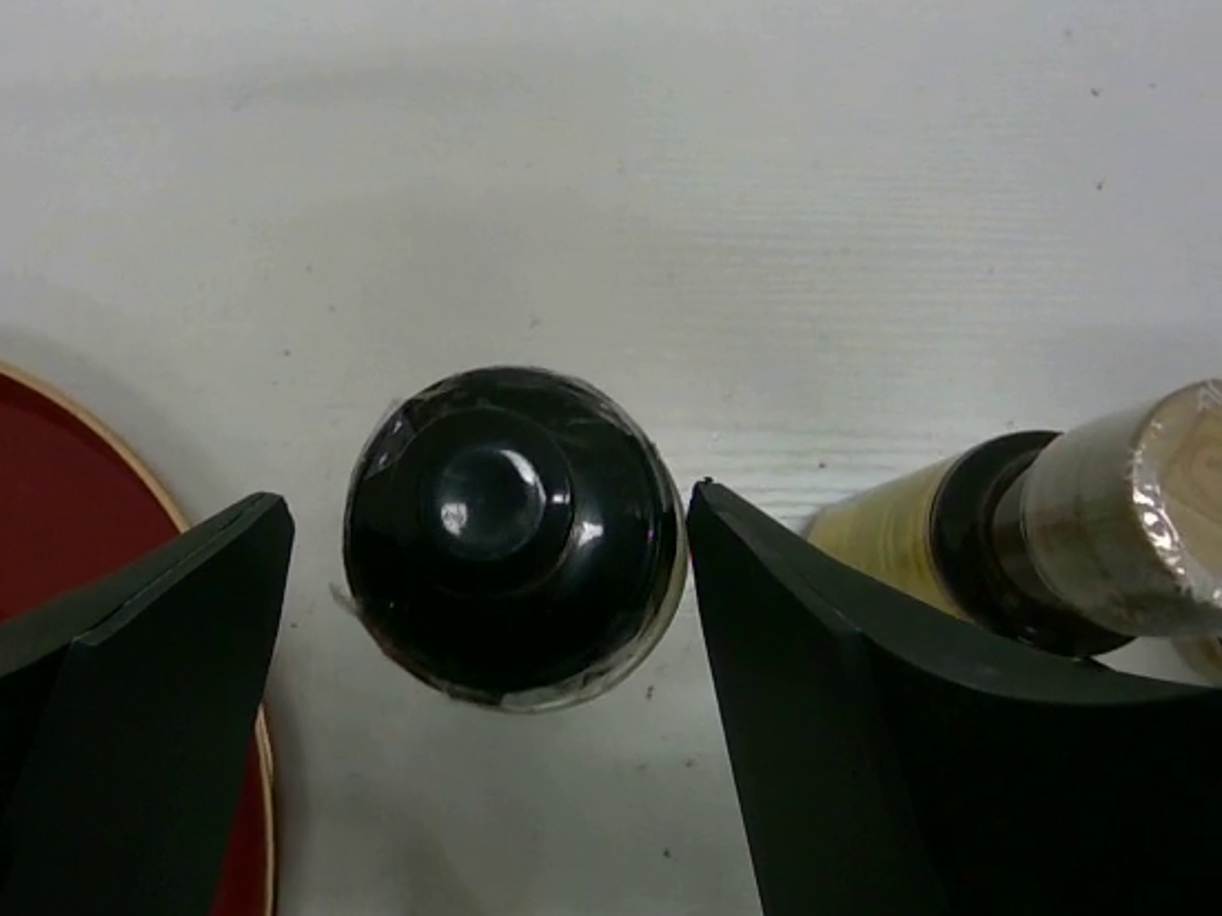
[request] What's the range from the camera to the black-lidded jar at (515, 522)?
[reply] I'd say 0.11 metres.
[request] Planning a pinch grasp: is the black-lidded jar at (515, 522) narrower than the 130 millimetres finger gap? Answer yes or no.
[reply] yes
